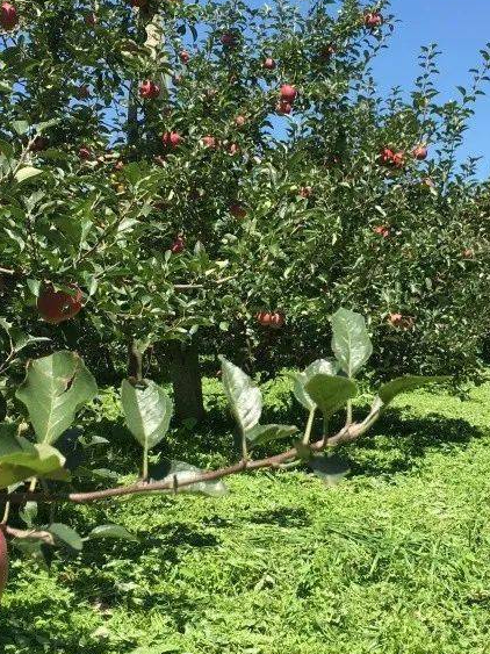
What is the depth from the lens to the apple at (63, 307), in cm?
213.1
